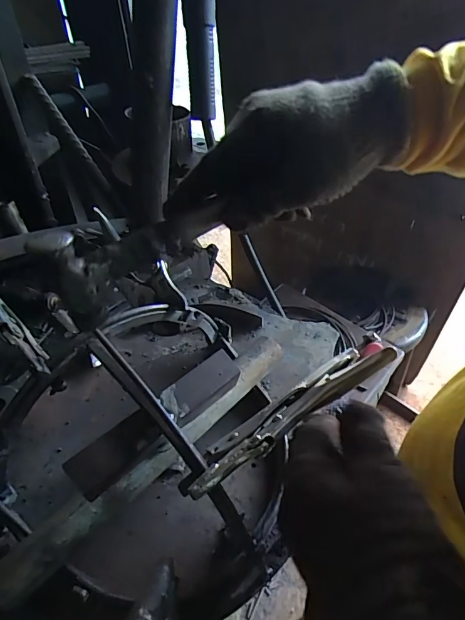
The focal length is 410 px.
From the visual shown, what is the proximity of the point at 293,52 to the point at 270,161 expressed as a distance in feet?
3.232

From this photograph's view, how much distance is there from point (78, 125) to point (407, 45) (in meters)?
0.726

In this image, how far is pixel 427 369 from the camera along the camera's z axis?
58.33 inches

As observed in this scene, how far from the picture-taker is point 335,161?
0.857 ft

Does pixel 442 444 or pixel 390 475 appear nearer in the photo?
pixel 390 475

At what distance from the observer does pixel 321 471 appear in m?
0.241

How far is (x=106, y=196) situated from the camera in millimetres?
706

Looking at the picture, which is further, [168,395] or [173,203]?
[168,395]

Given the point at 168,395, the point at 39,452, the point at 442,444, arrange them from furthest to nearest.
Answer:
the point at 39,452, the point at 168,395, the point at 442,444

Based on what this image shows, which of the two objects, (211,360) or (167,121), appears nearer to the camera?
(211,360)

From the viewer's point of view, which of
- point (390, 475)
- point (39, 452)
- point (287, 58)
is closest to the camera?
point (390, 475)

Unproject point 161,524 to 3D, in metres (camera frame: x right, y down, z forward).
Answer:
(-0.058, 0.176, 0.338)

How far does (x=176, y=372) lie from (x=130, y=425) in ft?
0.525

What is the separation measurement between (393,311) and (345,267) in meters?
0.224

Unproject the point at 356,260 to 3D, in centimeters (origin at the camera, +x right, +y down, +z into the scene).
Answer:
(36.7, -14.8, 122.3)

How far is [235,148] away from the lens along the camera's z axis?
0.263 metres

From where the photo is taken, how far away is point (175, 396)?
1.024 ft

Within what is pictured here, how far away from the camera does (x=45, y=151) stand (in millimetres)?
675

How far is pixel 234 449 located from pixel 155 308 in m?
0.143

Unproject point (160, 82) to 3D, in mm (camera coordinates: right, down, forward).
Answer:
(-84, -265, 480)

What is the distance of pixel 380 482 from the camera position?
22.5cm

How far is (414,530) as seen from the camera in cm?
20.5

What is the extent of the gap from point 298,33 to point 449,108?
90.7 centimetres
